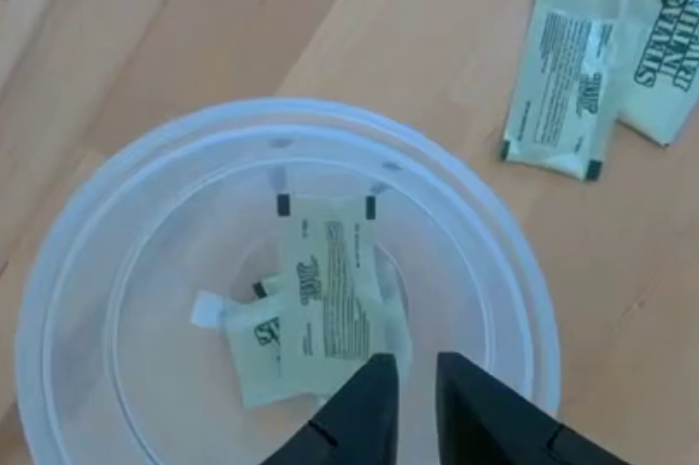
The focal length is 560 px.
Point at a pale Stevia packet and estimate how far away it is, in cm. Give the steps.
Location: (331, 317)
Endpoints: (281, 295), (379, 293)
Apparent size = √((379 − 281)² + (295 − 293)²) = 98 px
True size ≈ 3.2 cm
Depth = focal length × true size ÷ apparent size = 560 × 3.2 ÷ 98 = 18.3 cm
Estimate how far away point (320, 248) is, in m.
0.177
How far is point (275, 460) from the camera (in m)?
0.065
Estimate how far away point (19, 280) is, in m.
0.194
